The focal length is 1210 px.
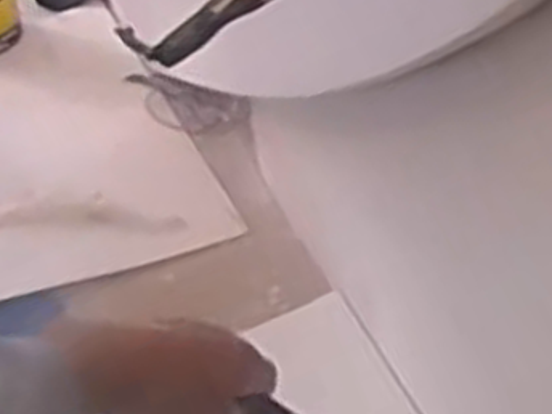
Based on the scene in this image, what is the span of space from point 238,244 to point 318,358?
7.57 inches

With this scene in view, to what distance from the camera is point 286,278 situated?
120.5cm

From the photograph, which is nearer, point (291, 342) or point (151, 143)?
point (291, 342)

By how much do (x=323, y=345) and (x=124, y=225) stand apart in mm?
297

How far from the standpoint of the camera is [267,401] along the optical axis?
0.752m

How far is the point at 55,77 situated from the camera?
4.988 ft

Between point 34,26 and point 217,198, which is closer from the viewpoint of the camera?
point 217,198

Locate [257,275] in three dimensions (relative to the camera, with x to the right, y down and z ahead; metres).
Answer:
(-0.018, 0.068, 1.216)

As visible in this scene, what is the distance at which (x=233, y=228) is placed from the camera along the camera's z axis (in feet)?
4.181

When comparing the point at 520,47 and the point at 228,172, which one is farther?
the point at 228,172

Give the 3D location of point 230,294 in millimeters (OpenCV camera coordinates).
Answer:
(-45, 86, 1204)

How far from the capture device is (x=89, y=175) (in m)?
1.411

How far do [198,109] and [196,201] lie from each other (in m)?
0.140

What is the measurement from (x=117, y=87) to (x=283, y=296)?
427 millimetres

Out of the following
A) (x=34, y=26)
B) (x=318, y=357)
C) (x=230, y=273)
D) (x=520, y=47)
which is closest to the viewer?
(x=520, y=47)

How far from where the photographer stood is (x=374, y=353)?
3.625 ft

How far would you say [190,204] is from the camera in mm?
1359

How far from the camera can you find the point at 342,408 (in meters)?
1.062

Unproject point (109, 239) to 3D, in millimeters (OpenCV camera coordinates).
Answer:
(-174, 34, 1285)

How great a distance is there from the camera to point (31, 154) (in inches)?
56.65

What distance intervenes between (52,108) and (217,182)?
0.251 meters

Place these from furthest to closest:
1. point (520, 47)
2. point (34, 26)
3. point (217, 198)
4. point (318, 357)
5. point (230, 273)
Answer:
point (34, 26)
point (217, 198)
point (230, 273)
point (318, 357)
point (520, 47)

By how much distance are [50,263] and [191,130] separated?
25.2 cm
